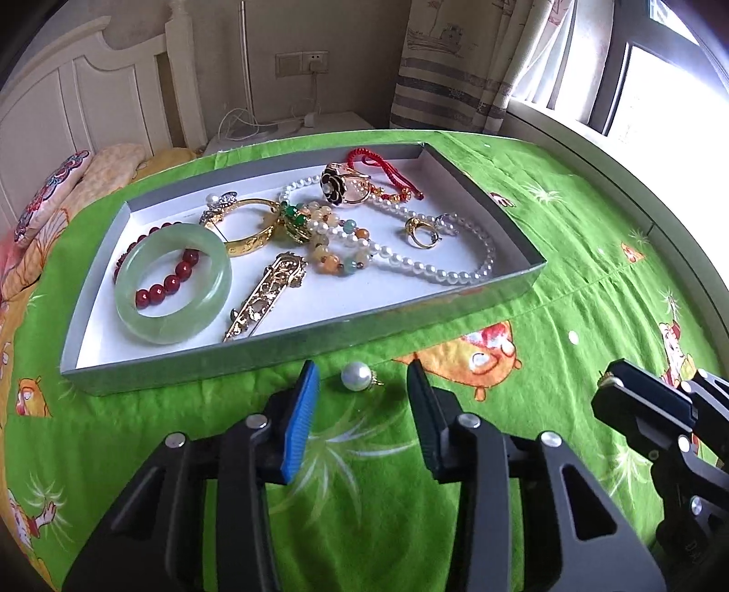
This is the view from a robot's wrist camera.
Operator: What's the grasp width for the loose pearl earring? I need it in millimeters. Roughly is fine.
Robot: roughly 15mm
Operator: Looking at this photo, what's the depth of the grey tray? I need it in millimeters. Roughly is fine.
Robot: That's 118mm.
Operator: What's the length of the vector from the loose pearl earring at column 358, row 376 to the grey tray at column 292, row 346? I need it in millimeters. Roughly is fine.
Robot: Roughly 32mm.
